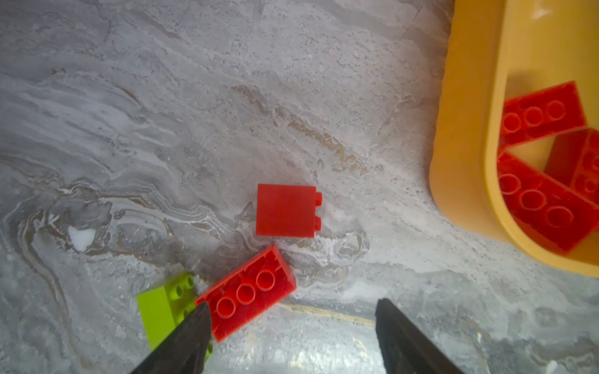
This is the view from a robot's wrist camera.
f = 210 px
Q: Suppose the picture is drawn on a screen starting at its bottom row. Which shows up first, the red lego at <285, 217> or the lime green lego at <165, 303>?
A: the lime green lego
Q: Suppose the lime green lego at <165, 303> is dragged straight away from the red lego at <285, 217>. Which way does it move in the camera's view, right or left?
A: left
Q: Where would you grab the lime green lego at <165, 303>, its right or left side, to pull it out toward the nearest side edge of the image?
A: left
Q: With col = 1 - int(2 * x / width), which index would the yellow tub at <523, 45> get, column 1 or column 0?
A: column 0
